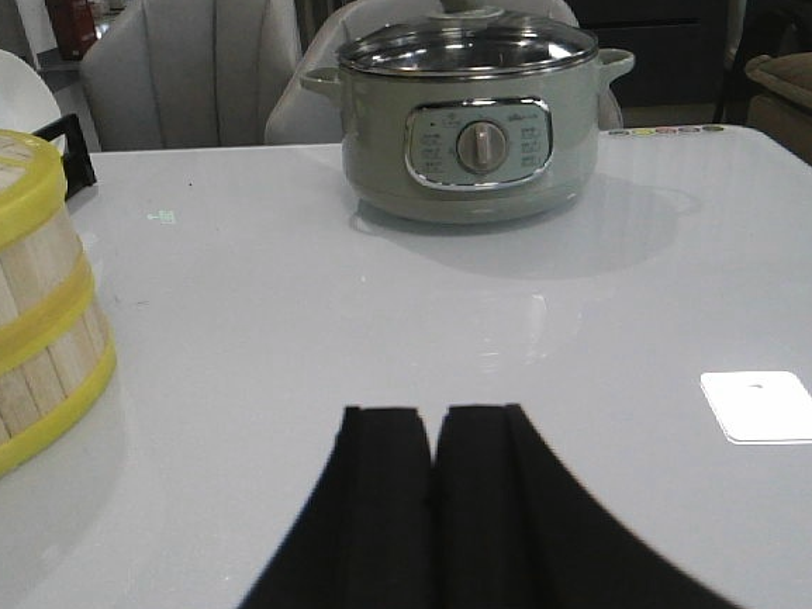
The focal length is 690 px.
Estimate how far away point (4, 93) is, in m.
0.694
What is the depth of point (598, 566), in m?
0.077
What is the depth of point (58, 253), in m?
0.391
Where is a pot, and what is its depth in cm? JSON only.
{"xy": [466, 103], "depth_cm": 54.0}
